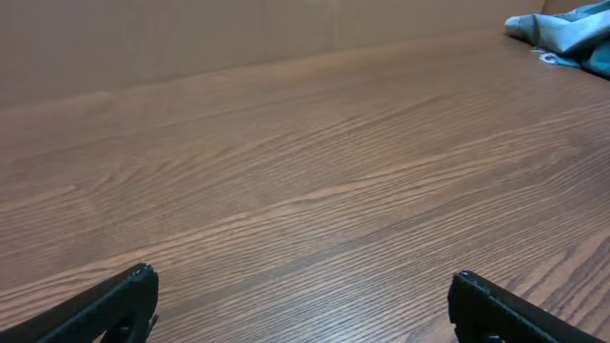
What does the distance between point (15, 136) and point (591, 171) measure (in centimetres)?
74.2

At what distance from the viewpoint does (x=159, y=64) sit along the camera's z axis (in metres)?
0.545

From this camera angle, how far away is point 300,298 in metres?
0.247

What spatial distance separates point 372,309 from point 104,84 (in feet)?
1.818

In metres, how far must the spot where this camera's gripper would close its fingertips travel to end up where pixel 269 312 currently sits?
0.164

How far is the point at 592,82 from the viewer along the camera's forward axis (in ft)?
1.798

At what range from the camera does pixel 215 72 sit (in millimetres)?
581

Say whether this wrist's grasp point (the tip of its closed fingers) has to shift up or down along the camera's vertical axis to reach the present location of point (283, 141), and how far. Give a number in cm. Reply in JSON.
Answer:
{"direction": "up", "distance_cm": 7.5}

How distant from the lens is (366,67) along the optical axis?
0.599m

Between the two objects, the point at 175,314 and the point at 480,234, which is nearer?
the point at 175,314

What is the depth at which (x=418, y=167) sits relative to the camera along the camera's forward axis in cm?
37.0

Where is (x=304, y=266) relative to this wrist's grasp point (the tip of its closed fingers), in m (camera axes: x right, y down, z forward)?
(-0.001, 0.048, 0.174)

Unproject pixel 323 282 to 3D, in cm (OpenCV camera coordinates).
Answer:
(1.4, 9.2, 25.8)

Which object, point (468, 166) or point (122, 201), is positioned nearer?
point (122, 201)

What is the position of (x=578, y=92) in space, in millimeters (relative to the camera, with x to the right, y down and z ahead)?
(458, -134, 516)

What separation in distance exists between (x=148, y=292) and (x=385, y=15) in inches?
28.75

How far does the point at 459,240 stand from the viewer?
29.0cm

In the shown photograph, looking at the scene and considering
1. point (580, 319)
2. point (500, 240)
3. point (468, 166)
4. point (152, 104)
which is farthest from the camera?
point (152, 104)

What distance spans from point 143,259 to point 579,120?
1.951ft

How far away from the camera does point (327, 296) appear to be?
24.8 centimetres

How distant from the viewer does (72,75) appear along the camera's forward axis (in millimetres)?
500

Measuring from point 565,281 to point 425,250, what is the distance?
0.114m

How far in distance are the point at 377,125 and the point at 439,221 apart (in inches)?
7.07

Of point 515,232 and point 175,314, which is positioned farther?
point 515,232

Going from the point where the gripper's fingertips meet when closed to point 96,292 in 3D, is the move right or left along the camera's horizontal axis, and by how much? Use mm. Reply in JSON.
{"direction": "left", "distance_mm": 48}

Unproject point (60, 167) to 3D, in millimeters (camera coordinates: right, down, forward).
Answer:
(-298, -6, 371)

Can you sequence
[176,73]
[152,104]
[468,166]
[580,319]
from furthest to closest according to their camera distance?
[176,73], [152,104], [468,166], [580,319]
